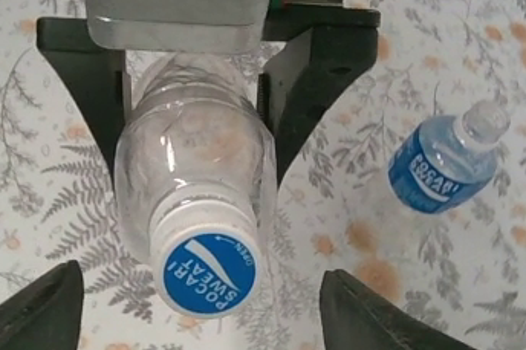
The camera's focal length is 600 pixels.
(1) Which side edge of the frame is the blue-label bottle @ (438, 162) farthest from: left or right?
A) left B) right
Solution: A
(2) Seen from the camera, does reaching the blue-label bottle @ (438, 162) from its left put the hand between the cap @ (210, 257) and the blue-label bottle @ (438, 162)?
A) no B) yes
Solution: B
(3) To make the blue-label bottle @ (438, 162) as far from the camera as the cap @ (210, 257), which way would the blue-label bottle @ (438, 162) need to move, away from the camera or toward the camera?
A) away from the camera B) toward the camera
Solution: B
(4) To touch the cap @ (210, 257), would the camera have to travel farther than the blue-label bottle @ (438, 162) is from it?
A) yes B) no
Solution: B
